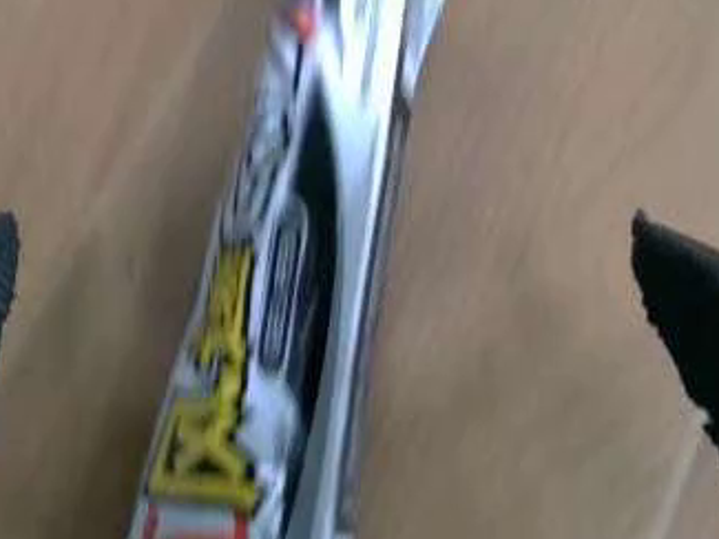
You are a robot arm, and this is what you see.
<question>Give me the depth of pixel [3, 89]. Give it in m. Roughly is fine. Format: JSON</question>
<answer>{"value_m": 0.20}</answer>
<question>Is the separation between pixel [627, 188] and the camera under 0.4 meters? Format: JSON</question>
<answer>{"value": true}</answer>
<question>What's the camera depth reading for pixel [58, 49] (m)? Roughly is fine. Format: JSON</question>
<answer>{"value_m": 0.20}</answer>
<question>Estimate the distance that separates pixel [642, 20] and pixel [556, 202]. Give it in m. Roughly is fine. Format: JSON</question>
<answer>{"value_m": 0.05}</answer>
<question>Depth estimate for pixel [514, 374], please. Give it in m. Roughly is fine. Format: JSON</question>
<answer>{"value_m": 0.19}</answer>
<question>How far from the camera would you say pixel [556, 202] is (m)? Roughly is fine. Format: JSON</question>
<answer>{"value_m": 0.20}</answer>
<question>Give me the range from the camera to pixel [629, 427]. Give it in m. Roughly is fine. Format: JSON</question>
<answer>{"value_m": 0.19}</answer>
